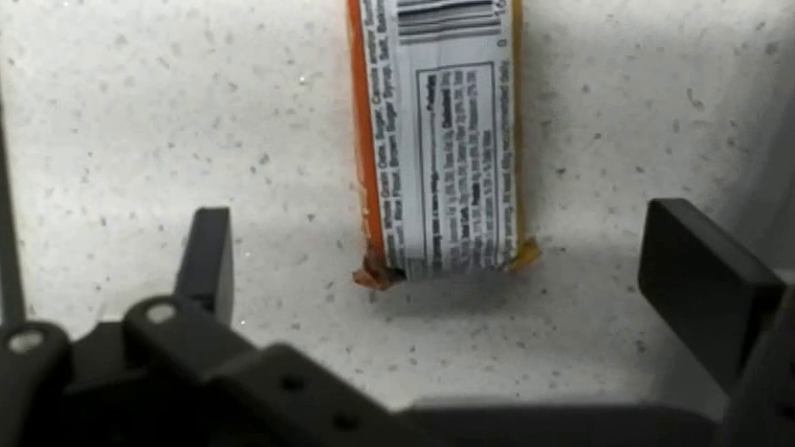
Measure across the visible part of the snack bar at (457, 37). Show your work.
True span ≈ 3.9 cm
Edges: (349, 46), (520, 32)
Apparent span = √((520 - 349)² + (46 - 32)²) = 172 px
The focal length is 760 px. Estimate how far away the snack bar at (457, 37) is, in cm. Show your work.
Depth = focal length · true span / apparent span = 760 · 3.9 / 172 = 17.2 cm
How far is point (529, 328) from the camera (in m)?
0.227
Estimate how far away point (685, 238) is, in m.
0.142
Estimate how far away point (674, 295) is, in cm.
14.7
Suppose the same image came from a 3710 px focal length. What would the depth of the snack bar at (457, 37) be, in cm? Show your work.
Depth = focal length · true span / apparent span = 3710 · 3.9 / 172 = 84.1 cm
